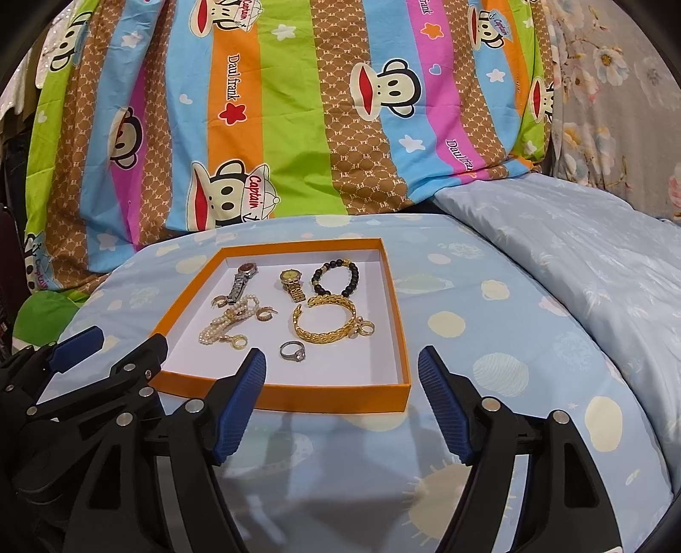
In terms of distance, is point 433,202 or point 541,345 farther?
point 433,202

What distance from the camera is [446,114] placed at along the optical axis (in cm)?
57.0

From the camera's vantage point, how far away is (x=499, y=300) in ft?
0.80

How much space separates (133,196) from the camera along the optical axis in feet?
1.65

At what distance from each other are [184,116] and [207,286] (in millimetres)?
475

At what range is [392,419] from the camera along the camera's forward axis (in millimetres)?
153

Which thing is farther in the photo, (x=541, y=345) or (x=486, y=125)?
(x=486, y=125)

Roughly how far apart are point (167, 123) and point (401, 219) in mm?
614

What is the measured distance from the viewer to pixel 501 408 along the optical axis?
65mm

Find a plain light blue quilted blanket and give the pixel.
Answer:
(575, 238)

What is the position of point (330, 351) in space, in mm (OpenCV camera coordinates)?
(-9, 52, 206)

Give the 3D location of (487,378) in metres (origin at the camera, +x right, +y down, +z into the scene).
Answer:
(0.109, 0.069, 0.168)

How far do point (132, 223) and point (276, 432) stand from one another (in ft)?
2.16

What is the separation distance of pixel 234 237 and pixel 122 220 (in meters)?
0.40

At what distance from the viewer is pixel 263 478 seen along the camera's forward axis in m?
0.12

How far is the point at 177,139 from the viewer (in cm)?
46.0

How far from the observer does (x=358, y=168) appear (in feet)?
1.77

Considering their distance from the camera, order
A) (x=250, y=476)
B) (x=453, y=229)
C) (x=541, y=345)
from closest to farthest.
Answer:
1. (x=250, y=476)
2. (x=541, y=345)
3. (x=453, y=229)
